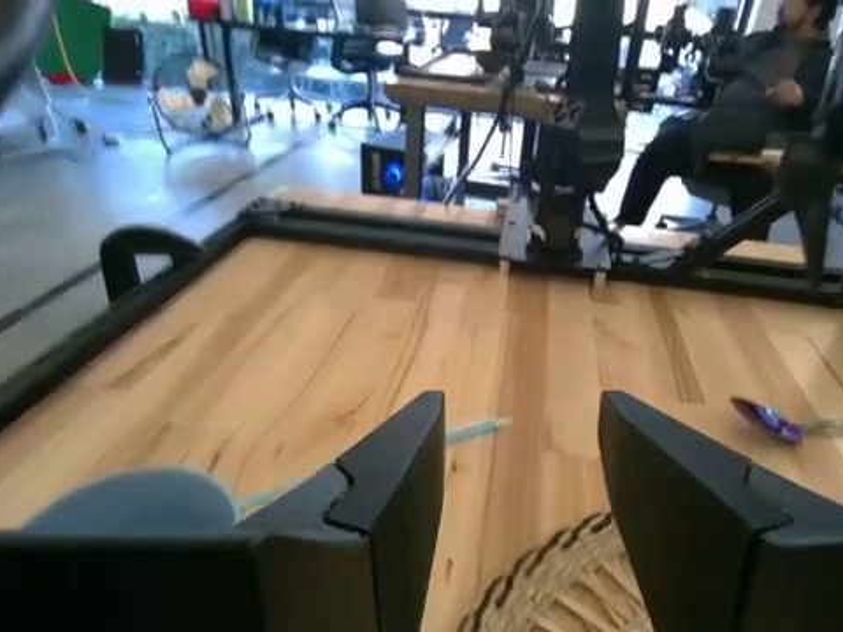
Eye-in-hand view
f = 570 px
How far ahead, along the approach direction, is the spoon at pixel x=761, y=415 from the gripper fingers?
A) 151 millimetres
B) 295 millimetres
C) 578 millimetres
B) 295 millimetres
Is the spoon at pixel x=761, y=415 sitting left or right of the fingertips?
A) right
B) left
A) right
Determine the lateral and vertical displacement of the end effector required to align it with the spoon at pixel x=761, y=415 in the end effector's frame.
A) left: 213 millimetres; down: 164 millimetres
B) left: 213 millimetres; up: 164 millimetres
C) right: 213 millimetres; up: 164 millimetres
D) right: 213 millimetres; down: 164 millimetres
D) right: 213 millimetres; down: 164 millimetres
